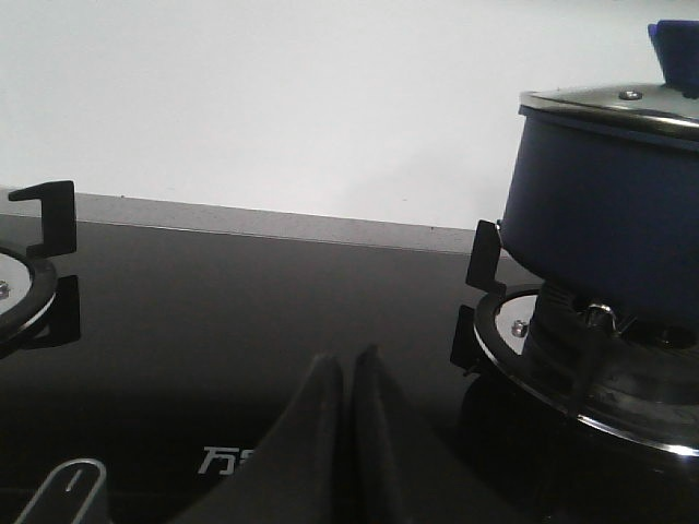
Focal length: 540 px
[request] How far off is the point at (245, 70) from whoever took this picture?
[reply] roughly 20.3 inches
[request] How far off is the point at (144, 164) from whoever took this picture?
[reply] roughly 21.3 inches
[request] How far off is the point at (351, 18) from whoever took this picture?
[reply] roughly 20.0 inches
